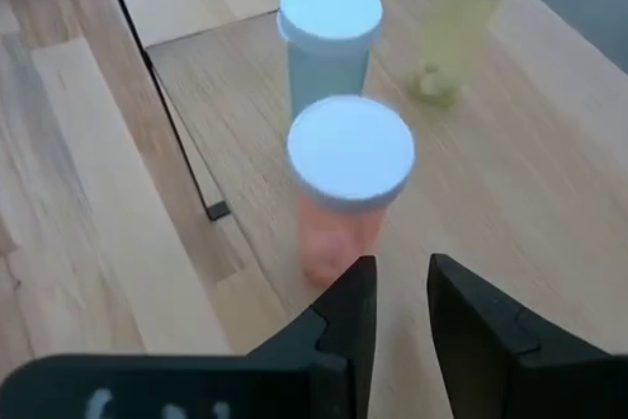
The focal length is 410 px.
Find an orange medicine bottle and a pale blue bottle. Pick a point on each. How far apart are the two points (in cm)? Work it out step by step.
Orange medicine bottle: pixel (343, 194), depth: about 8.1 cm
Pale blue bottle: pixel (329, 42), depth: about 10.3 cm
Gap across the image: about 3.9 cm
Depth gap = 10.3 - 8.1 = 2.2 cm
Distance = sqrt(gap across the image^2 + depth gap^2) = sqrt(3.9^2 + 2.2^2) = 4.5 cm
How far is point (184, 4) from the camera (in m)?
0.414
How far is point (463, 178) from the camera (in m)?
0.160
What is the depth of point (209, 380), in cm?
3.5
